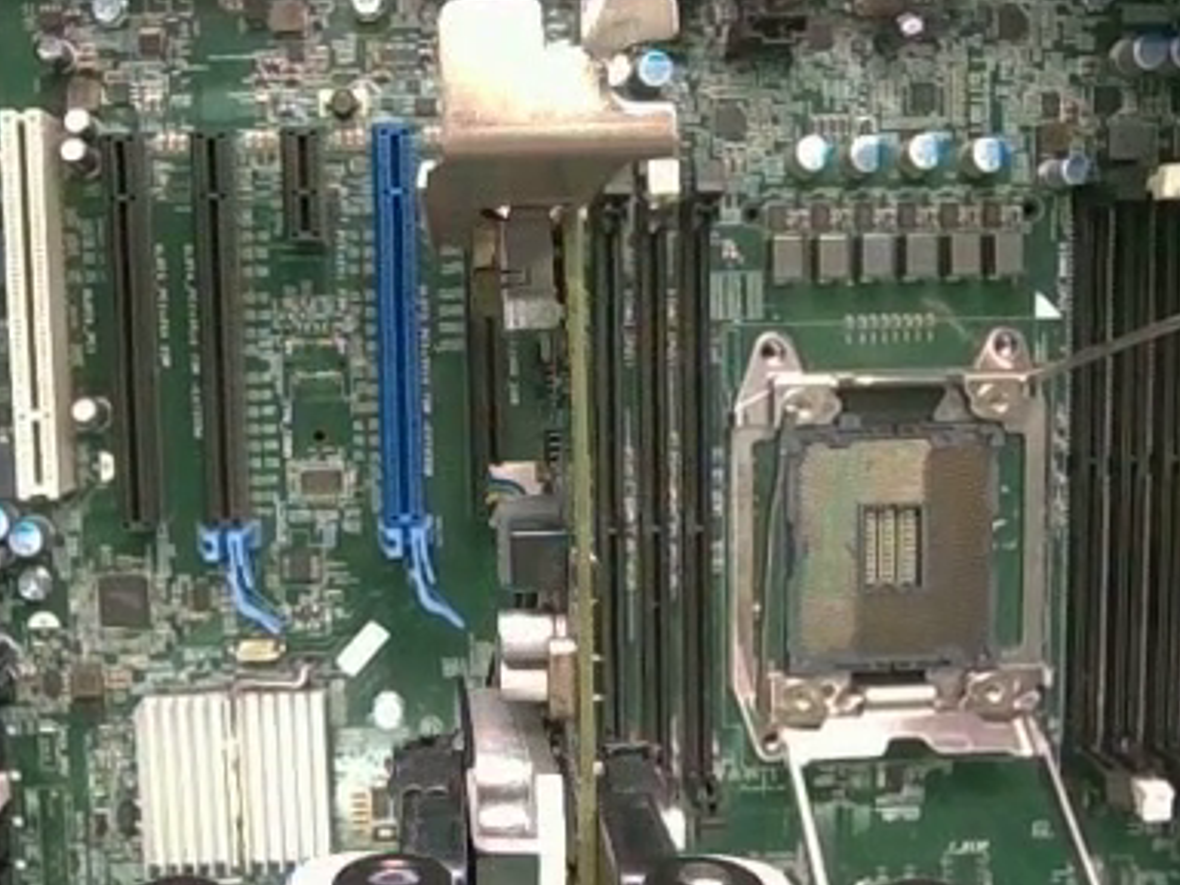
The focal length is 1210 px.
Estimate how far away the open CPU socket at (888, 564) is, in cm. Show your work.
Real size ≈ 8.2 cm
Endpoints: (888, 373), (888, 720)
Size in the image = 720 - 373 = 347 px
Depth = focal length * real size / size in the image = 1210 * 8.2 / 347 = 28.6 cm
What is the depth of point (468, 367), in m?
0.281
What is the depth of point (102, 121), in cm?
27.6
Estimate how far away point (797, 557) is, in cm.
28.7
